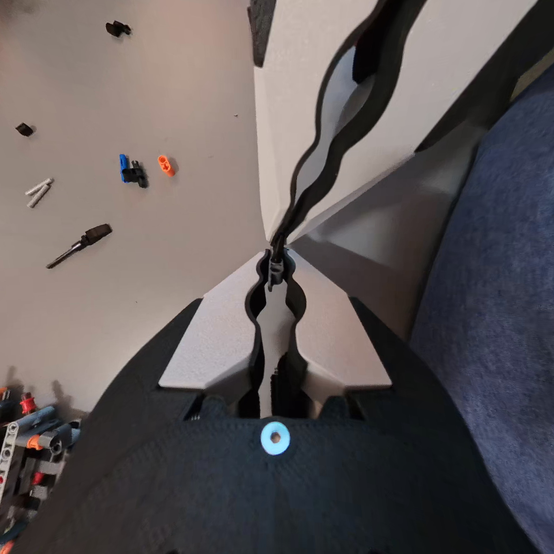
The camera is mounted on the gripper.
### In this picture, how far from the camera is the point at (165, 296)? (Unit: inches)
That's 7.4 in.

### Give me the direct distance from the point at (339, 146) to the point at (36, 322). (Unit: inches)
10.0 in

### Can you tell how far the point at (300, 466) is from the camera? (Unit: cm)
Looks like 4.5 cm.

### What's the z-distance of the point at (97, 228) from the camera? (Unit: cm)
Close to 19.0 cm.

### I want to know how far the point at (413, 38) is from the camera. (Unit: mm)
Maybe 63 mm.

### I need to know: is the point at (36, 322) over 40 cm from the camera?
nope

